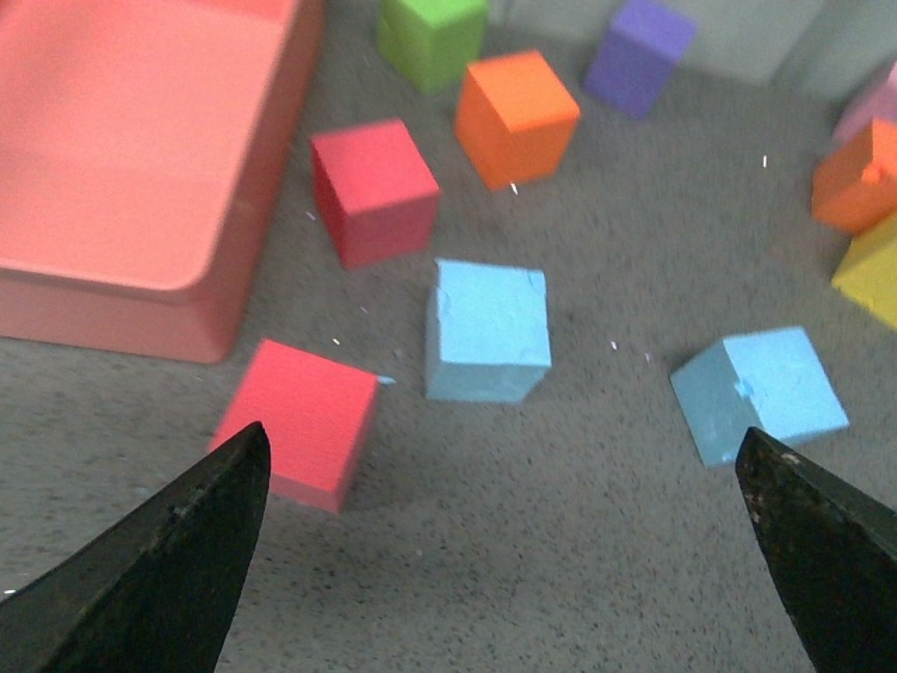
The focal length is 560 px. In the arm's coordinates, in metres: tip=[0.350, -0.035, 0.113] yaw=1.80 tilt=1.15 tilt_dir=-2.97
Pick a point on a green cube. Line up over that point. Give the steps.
Green cube: at (428, 38)
Where the gripper would land: (399, 635)
Offset right in the picture ≈ -0.010 m (measured in the arm's xy plane; from this camera angle, the point appears right of the landing spot)
Offset up in the picture ≈ 0.388 m
Picture right, in the arm's axes = (cos(yaw), sin(yaw)) = (cos(1.80), sin(1.80)) = (-0.227, 0.974)
Picture up, in the arm's axes = (-sin(yaw), cos(yaw)) = (-0.974, -0.227)
Move = offset right · picture right + offset up · picture up = -0.010 · (-0.227, 0.974) + 0.388 · (-0.974, -0.227) = (-0.376, -0.098) m
Target = tip + move = (0.350, -0.035) + (-0.376, -0.098) = (-0.026, -0.133) m
Distance to move = √((-0.376)² + (-0.098)²) = 0.389 m
Lined up already (within 0.02 m)? 0.389 ≥ 0.02, so no
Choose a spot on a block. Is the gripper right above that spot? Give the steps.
Block: at (761, 379)
Where the gripper would land: (399, 635)
Offset right in the picture ≈ 0.189 m
Offset up in the picture ≈ 0.122 m
Picture right, in the arm's axes = (cos(yaw), sin(yaw)) = (cos(1.80), sin(1.80)) = (-0.227, 0.974)
Picture up, in the arm's axes = (-sin(yaw), cos(yaw)) = (-0.974, -0.227)
Move = offset right · picture right + offset up · picture up = 0.189 · (-0.227, 0.974) + 0.122 · (-0.974, -0.227) = (-0.162, 0.156) m
Target = tip + move = (0.350, -0.035) + (-0.162, 0.156) = (0.188, 0.121) m
Distance to move = √((-0.162)² + 0.156²) = 0.225 m
Lined up (within 0.02 m)? 0.225 ≥ 0.02, so no
